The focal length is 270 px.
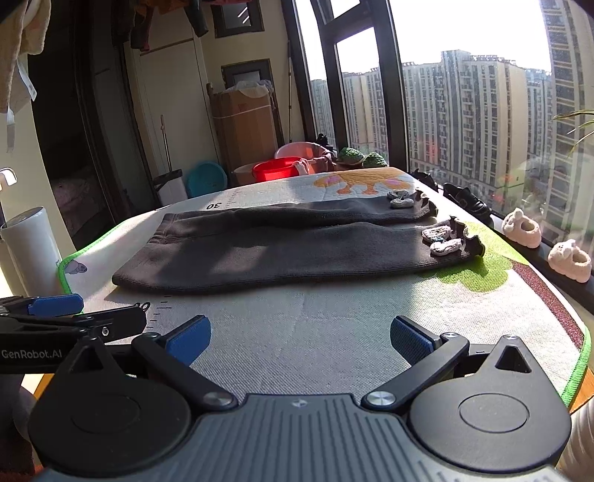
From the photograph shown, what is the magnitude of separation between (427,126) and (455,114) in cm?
18.8

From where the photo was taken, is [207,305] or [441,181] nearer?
[207,305]

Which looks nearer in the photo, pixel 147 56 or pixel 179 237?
pixel 179 237

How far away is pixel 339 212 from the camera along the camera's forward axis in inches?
14.15

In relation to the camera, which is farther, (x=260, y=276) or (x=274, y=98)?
(x=274, y=98)

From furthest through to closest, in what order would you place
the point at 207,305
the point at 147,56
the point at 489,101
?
the point at 147,56 > the point at 489,101 > the point at 207,305

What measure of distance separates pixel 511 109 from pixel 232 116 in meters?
1.83

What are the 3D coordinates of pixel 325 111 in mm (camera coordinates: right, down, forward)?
(214, -1186, 2102)

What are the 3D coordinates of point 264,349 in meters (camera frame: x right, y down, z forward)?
(-0.028, 0.076, 0.207)

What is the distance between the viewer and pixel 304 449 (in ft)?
0.14

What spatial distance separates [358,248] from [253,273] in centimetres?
11.5

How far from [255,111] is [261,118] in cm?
8.4

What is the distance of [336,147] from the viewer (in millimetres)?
1915

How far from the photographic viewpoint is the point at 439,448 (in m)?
0.04

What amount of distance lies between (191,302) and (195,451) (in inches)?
10.13

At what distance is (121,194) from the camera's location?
4.634 feet

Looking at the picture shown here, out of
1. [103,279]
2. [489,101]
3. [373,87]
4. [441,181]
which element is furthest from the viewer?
[373,87]

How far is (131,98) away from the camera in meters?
1.77

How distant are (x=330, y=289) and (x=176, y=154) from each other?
7.505 ft

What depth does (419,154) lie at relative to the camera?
123.8 centimetres

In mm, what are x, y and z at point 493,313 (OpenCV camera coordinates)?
(162, 51, 188)

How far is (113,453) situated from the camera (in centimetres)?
3.2

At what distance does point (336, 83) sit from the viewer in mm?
1649
